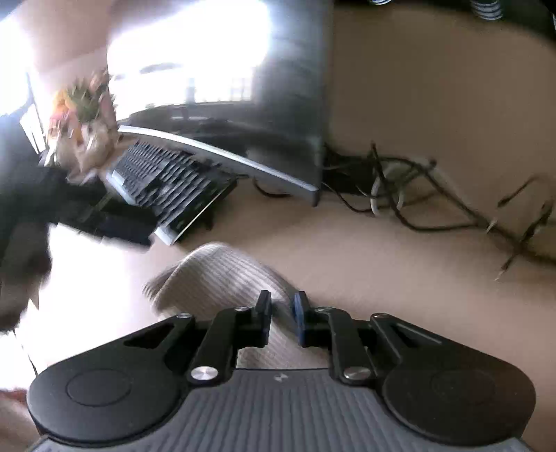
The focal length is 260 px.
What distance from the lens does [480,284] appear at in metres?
0.23

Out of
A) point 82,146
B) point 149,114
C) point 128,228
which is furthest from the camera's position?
point 82,146

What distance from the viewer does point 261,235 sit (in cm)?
32.3

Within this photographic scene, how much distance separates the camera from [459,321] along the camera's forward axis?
0.20 m

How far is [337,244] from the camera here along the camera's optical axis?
297 millimetres

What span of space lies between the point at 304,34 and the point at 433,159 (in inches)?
9.62

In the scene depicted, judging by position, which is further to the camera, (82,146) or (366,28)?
(82,146)

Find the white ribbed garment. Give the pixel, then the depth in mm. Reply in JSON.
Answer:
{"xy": [222, 278], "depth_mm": 149}

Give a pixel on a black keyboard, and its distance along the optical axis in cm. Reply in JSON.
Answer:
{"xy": [166, 188], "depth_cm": 36.3}

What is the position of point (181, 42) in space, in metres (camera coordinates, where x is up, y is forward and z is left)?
(0.261, 0.254, 0.135)

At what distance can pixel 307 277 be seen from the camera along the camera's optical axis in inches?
10.45

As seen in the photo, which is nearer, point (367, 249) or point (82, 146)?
point (367, 249)

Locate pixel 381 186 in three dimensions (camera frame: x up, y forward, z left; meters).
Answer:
(0.066, 0.312, -0.128)

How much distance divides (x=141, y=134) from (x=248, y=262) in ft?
1.57

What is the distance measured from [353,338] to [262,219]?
282mm

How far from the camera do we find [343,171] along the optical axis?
1.215ft

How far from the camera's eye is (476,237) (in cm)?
27.1

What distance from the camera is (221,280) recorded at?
0.15 meters

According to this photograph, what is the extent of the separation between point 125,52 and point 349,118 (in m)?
0.51

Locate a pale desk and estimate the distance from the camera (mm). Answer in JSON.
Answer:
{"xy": [382, 243], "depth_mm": 290}

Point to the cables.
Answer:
(417,188)
